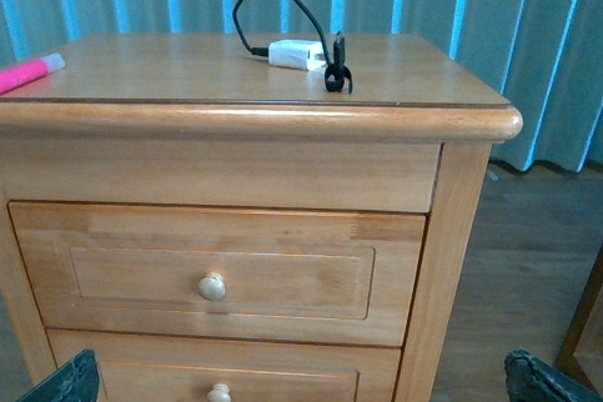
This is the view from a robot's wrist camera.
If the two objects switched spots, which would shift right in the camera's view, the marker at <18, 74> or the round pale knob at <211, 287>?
the marker

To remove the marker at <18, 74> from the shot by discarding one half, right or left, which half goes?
left

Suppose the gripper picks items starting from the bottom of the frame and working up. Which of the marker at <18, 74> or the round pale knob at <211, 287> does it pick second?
the marker

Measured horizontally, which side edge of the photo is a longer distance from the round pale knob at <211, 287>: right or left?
right

